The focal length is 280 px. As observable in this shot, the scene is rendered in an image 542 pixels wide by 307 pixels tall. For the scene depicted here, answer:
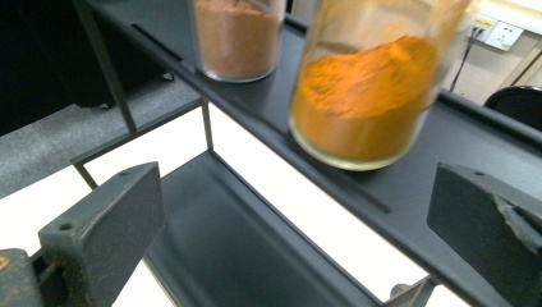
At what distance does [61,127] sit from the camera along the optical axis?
1324 mm

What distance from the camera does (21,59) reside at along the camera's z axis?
1009mm

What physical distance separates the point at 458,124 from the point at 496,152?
23 millimetres

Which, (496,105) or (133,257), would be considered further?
(496,105)

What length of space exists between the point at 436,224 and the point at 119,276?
0.093m

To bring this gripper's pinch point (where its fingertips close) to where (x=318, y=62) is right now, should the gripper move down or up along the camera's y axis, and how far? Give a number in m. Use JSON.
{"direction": "up", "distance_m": 0.043}

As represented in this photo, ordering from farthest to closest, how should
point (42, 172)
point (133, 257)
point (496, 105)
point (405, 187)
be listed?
point (42, 172) > point (496, 105) > point (405, 187) > point (133, 257)

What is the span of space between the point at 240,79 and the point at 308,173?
0.072m

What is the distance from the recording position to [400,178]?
0.416ft

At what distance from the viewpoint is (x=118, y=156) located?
16.03 inches

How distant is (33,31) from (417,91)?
1288mm

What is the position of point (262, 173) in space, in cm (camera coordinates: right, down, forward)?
(-1.5, 3.8, 52.8)

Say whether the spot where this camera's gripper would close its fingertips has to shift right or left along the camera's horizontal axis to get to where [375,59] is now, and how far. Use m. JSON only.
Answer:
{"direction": "right", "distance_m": 0.027}

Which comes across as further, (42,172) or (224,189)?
(42,172)

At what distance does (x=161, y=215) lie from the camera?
0.092 metres

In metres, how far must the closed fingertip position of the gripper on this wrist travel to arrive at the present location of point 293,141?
0.027

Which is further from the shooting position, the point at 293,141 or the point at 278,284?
the point at 278,284

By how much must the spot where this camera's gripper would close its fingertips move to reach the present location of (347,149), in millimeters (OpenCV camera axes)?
(23, -8, 2)

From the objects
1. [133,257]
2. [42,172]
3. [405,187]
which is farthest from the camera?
[42,172]

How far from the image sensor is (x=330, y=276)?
0.405 metres

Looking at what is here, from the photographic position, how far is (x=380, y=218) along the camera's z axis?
11.2cm

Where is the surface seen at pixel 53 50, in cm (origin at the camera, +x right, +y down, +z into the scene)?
(-81.9, -38.7, 103.8)

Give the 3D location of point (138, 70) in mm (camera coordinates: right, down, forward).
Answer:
(-645, -403, 1354)

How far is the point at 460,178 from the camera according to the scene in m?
0.077

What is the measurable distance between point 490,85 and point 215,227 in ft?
4.198

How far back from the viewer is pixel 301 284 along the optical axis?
15.50 inches

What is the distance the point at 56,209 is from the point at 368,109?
20.22 inches
